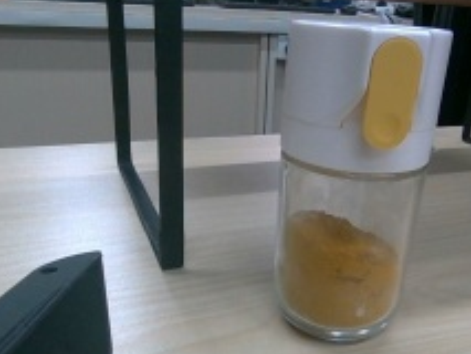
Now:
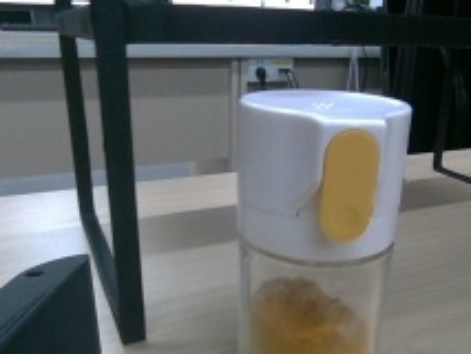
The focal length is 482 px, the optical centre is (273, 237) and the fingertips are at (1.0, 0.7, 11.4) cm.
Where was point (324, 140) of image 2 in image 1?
[372, 47]
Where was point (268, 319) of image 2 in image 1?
[305, 232]
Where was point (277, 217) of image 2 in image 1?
[321, 130]
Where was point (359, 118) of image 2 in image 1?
[406, 29]
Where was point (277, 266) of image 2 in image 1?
[317, 180]
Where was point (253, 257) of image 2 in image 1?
[294, 172]
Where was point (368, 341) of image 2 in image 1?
[398, 260]
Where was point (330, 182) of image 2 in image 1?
[375, 90]
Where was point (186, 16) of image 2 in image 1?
out of view
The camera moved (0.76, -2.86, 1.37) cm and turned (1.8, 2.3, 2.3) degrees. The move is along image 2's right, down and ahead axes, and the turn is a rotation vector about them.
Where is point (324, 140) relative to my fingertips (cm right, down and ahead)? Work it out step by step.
Same point in image 1: (372, 47)
Lens distortion: small
Corrected for the turn = (372, 47) rotated by (-1.8, -2.3, -2.3) degrees = (344, 62)
Shift in y = 62 - 140 = -78 px
Pixels from centre = 62 - 237 = -175 px
Depth = (focal length * move down - pixels from centre * move ahead) / shift = (482 * (-2.86) - (-175) * 1.37) / (-78) = (-1378.52 - (-239.75)) / (-78) = -1138.77 / (-78) = 14.6 cm
Right of the camera = (x - centre x) * depth / focal length = (324 - 273) * 14.6 / 482 = 1.5 cm
Down from the camera = (y - centre y) * depth / focal length = (140 - 237) * 14.6 / 482 = -2.9 cm
From the fingertips = (right, down, depth) - fingertips = (1.5, -2.9, 14.6) - (1.0, 0.7, 11.4) = (0.5, -3.6, 3.2) cm
Between the fingers? no
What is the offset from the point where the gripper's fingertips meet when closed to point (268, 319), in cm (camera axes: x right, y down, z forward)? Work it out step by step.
Same point in image 1: (305, 232)
Lens distortion: small
Corrected for the turn = (305, 232) rotated by (-1.8, -2.3, -2.3) degrees = (286, 246)
Shift in y = 246 - 319 = -73 px
Pixels from centre = 246 - 237 = 9 px
Depth = (focal length * move down - pixels from centre * move ahead) / shift = (482 * (-2.86) - 9 * 1.37) / (-73) = (-1378.52 - 12.33) / (-73) = -1390.85 / (-73) = 19.1 cm
Right of the camera = (x - centre x) * depth / focal length = (268 - 273) * 19.1 / 482 = -0.2 cm
Down from the camera = (y - centre y) * depth / focal length = (319 - 237) * 19.1 / 482 = 3.2 cm
From the fingertips = (right, down, depth) - fingertips = (-0.2, 3.2, 19.1) - (1.0, 0.7, 11.4) = (-1.2, 2.5, 7.7) cm
Between the fingers? no
